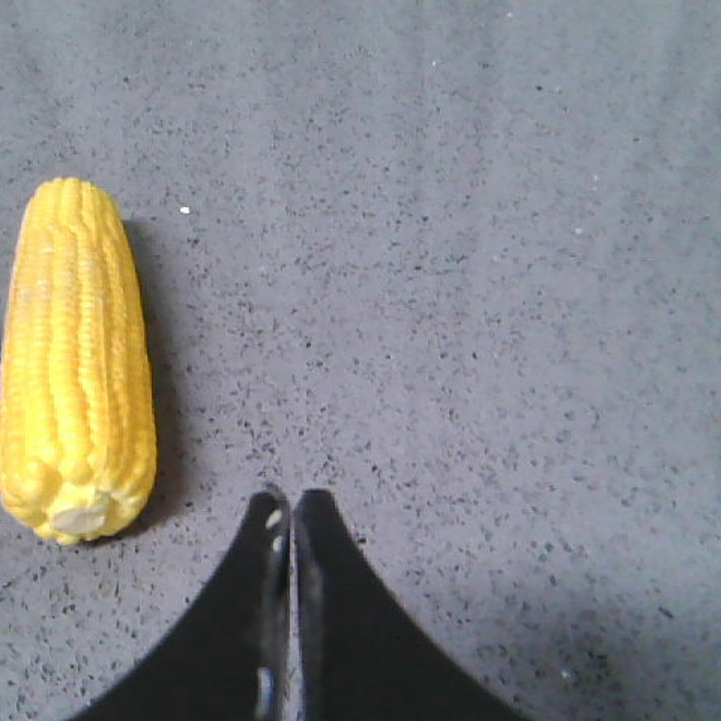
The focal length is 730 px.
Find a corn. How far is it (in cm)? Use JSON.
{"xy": [74, 442], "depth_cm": 21.9}
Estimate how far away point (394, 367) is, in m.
0.282
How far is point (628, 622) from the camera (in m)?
0.215
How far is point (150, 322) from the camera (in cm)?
31.1
